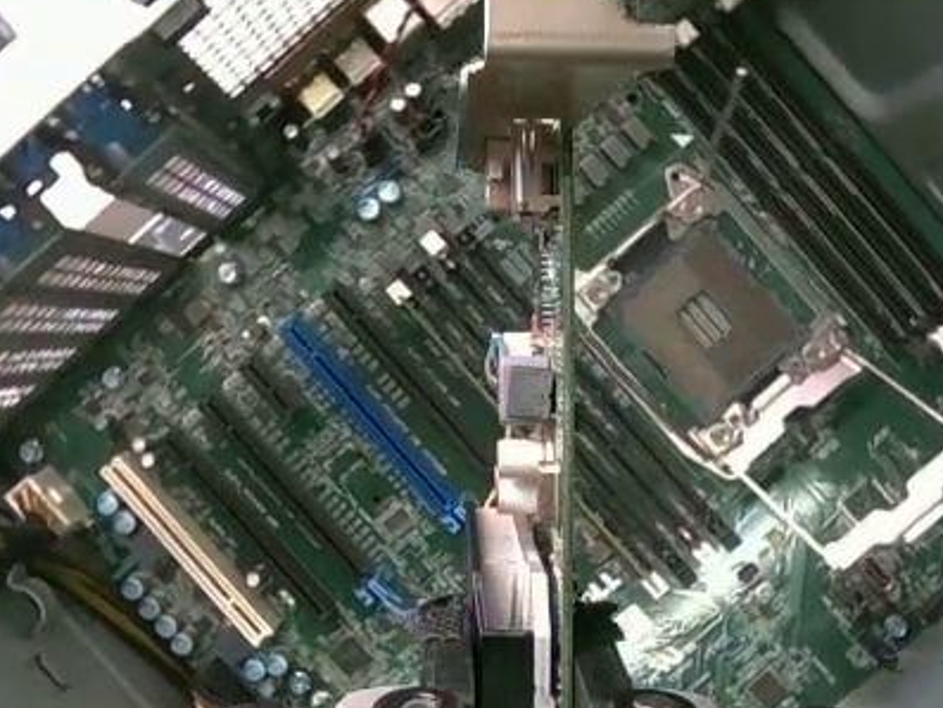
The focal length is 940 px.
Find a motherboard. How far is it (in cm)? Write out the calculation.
Pixel: (811, 464)
Endpoints: (246, 682), (856, 125)
Size in pixels = √((856 − 246)² + (682 − 125)²) = 826 px
Actual size ≈ 30.4 cm
Depth = focal length × actual size / size in pixels = 940 × 30.4 / 826 = 34.6 cm
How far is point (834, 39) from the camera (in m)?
0.329
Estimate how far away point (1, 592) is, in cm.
30.5
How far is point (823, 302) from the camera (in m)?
0.345
